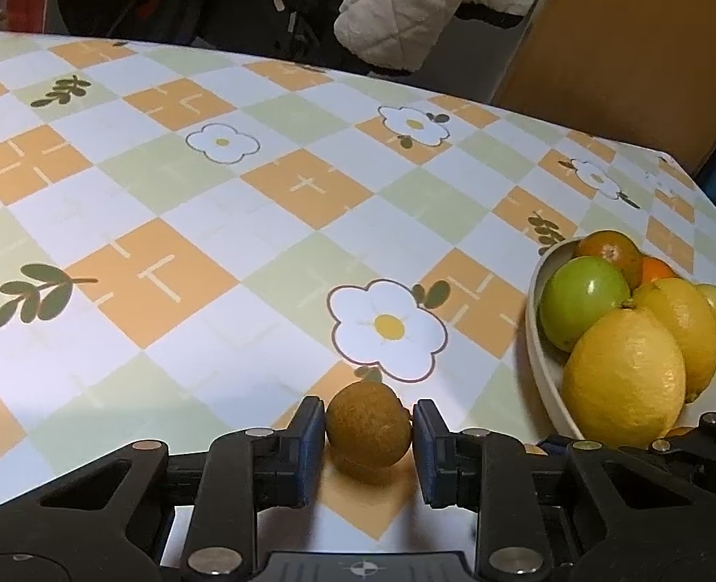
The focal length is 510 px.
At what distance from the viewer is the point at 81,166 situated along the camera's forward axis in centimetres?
23.2

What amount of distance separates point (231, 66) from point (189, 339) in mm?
250

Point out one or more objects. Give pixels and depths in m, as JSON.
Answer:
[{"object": "flowered tablecloth", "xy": [138, 210], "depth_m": 0.225}, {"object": "small brown fruit", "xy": [369, 429], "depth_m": 0.145}, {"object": "bowl", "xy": [542, 374], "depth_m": 0.199}]

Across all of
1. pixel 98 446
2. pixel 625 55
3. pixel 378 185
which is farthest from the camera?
pixel 625 55

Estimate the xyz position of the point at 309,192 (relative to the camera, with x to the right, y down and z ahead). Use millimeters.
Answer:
(-27, -53, 273)

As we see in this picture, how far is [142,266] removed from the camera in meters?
0.20

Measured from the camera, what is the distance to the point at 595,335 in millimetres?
190

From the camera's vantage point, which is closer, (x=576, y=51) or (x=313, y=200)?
(x=313, y=200)

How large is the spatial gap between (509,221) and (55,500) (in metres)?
0.30

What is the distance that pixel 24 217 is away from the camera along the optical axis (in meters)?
0.20

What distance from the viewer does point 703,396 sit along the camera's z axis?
252 millimetres

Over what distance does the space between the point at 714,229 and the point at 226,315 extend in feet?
1.68

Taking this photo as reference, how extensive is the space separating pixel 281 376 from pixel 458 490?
0.325 feet

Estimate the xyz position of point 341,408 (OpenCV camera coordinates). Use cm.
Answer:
(-0.5, 3.5, 15.0)

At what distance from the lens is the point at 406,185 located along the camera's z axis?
1.006 feet

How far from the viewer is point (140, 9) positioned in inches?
37.78

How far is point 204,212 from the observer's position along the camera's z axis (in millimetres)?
238

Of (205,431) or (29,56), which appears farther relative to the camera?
(29,56)
